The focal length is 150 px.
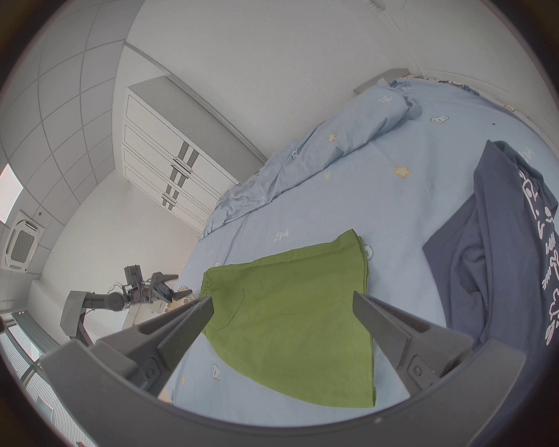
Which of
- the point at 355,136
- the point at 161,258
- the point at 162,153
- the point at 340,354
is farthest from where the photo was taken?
the point at 161,258

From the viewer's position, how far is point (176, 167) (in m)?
1.37

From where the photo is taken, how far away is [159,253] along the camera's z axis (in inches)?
93.41

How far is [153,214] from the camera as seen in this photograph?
2156 mm

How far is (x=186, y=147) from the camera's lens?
1157 mm

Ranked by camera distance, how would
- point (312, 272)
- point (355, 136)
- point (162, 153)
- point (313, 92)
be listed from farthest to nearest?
point (162, 153)
point (313, 92)
point (355, 136)
point (312, 272)

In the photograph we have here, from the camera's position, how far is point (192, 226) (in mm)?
2372

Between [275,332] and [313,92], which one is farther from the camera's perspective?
[313,92]

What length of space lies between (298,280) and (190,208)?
83.42 inches

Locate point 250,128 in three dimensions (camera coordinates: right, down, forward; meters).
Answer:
(-0.299, -1.010, 1.415)

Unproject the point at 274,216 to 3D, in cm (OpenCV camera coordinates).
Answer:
(-1.7, -2.6, 53.2)

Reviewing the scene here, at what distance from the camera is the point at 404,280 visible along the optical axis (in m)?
0.16

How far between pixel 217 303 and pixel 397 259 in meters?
0.42

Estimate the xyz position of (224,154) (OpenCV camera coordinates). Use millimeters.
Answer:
(-524, -670, 1333)

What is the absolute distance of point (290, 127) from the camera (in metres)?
1.33

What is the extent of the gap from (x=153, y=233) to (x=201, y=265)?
2302 mm

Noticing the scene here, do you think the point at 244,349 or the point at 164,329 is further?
the point at 244,349

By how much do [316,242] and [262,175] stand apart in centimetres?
56.7

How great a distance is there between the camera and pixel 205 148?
1.19 meters

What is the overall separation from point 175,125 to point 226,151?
0.54 meters

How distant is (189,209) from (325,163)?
2.07 metres

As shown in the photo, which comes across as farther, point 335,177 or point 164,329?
point 335,177

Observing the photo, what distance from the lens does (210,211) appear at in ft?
6.17
